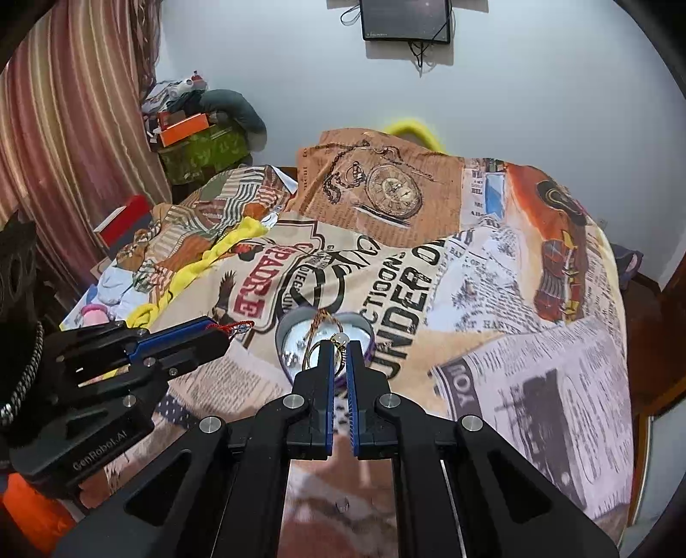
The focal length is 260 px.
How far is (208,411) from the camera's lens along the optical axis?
8.87 inches

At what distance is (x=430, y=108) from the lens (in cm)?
99.7

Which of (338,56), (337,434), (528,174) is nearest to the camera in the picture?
(337,434)

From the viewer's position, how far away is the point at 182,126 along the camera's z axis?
1.049 metres

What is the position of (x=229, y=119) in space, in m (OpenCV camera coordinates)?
(-0.613, -0.960, 1.240)

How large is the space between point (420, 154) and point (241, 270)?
537 millimetres

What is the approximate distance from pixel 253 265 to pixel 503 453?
1.159 ft

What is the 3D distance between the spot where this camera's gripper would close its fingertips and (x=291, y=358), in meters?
0.136

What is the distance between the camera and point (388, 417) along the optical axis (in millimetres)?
74

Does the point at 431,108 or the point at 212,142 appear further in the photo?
the point at 212,142

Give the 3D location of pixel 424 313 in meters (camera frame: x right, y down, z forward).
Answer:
(0.103, 0.034, 0.292)

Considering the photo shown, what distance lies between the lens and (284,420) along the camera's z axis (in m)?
0.068

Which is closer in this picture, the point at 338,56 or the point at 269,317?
the point at 269,317

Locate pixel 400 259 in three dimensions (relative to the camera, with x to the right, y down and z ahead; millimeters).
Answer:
(86, -32, 339)

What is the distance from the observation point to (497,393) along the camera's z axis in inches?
7.35

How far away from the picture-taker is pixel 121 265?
0.649 m

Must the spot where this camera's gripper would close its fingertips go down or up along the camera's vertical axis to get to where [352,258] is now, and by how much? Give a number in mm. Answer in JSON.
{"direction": "up", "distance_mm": 76}

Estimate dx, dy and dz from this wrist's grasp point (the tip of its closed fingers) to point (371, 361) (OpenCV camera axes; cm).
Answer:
(3.6, 4.3, 13.6)

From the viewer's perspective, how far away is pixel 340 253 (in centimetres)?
41.9

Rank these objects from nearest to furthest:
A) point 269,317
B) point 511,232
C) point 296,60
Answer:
point 269,317 → point 511,232 → point 296,60

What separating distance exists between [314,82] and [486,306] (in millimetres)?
1397

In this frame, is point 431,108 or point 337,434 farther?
point 431,108

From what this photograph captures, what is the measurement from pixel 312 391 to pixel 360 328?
0.178 meters

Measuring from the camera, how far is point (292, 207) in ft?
1.700

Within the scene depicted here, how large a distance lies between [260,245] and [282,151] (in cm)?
137.4

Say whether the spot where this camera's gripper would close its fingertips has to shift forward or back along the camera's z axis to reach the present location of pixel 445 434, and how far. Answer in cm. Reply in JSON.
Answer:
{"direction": "back", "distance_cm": 6.6}

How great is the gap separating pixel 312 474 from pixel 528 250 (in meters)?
0.432
